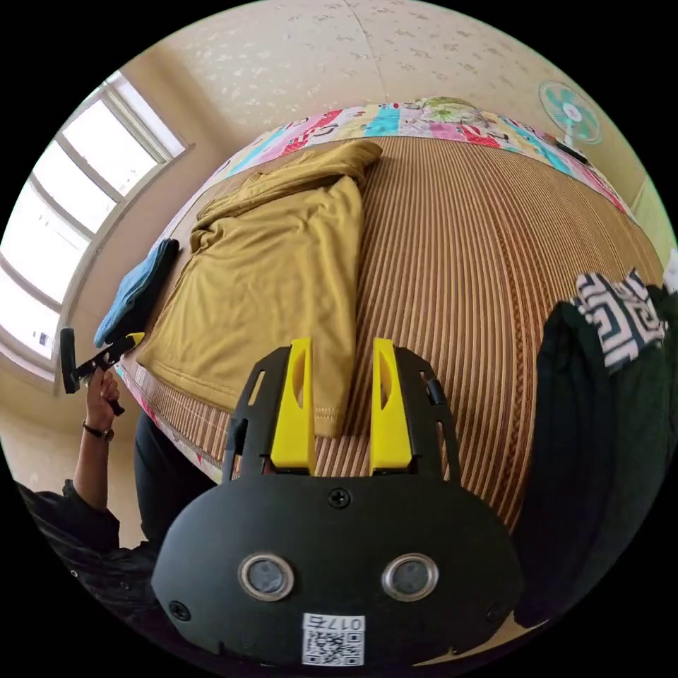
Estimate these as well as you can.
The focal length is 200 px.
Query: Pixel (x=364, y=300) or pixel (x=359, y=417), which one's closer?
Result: Closer: pixel (x=359, y=417)
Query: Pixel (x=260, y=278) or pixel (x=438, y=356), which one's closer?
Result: Closer: pixel (x=438, y=356)
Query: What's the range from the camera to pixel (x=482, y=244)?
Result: Approximately 18.1 cm.
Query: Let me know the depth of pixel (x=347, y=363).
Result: 16.4 cm or so.
